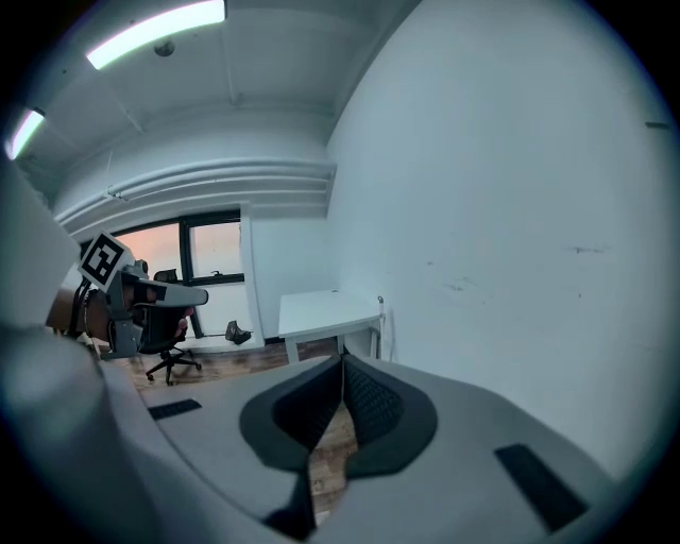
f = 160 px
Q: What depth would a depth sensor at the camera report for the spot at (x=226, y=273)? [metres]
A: 1.94 m
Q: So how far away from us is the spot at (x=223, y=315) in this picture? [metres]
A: 1.95 m
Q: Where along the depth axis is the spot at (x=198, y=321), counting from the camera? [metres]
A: 1.83 m
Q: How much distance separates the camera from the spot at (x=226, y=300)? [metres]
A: 1.94 m
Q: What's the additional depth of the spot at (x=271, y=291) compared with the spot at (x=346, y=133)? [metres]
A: 0.72 m
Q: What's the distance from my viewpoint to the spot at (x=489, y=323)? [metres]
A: 0.39 m
